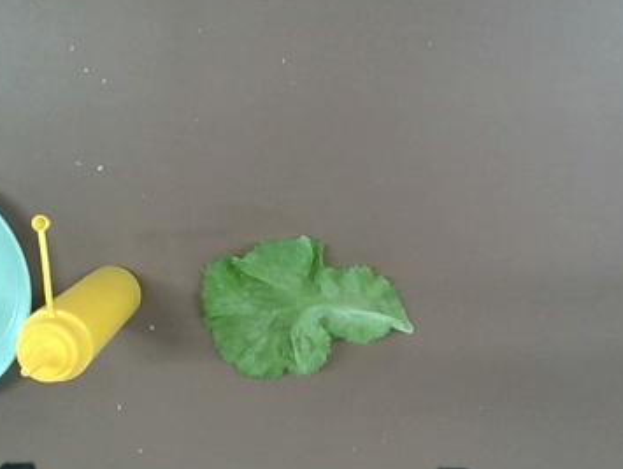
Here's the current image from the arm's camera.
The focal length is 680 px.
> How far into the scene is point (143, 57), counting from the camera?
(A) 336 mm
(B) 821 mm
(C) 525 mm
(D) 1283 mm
(C) 525 mm
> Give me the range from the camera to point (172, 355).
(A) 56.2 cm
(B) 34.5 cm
(A) 56.2 cm
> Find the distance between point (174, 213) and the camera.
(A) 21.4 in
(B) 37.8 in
(A) 21.4 in
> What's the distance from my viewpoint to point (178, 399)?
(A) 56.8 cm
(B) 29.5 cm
(A) 56.8 cm
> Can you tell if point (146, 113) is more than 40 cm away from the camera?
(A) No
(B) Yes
(B) Yes
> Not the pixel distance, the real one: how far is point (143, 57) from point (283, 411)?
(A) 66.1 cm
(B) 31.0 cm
(B) 31.0 cm
